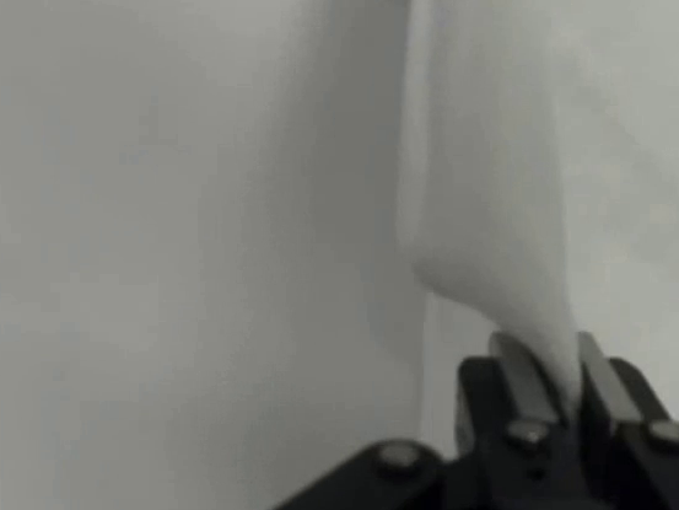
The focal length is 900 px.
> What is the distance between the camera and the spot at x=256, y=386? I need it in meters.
Roughly 0.231 m from the viewpoint.
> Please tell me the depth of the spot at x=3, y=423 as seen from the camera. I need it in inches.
8.4 in.
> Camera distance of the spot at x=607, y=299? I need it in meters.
Its depth is about 0.255 m.
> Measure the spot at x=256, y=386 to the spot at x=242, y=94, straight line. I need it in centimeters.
About 7.3 cm.
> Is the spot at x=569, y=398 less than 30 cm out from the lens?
Yes
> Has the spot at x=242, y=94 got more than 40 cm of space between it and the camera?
No
